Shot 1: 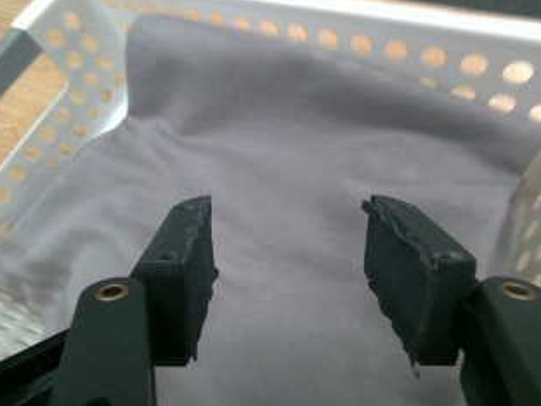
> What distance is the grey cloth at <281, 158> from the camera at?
around 18.3cm
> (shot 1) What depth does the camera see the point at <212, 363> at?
around 15.8cm
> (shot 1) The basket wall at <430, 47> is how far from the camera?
around 13.7cm
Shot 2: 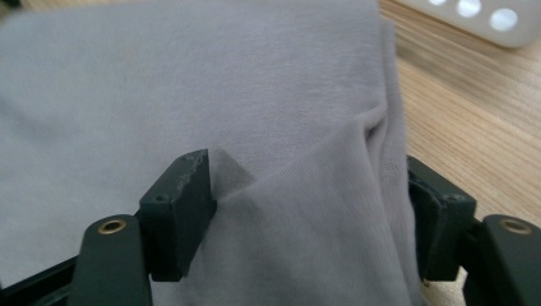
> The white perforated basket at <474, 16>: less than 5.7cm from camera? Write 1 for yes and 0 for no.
0
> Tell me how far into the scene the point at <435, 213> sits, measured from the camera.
around 6.7cm
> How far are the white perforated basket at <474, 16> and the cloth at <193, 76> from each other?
around 12.7cm
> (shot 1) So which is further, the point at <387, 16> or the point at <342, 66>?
the point at <342, 66>
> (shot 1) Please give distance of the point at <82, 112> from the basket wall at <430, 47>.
around 19.5cm
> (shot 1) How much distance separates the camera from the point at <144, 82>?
around 19.3cm
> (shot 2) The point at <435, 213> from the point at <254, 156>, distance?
around 5.8cm
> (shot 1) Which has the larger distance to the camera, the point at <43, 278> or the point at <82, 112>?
the point at <82, 112>
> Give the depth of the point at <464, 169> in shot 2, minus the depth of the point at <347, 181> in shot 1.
-6.6cm
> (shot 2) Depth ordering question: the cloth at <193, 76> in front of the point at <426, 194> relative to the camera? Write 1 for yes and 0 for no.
0
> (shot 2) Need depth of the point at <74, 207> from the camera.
around 10.9cm
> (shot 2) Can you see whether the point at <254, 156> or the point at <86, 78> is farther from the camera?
the point at <86, 78>
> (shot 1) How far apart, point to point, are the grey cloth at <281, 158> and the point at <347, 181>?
around 3.4cm
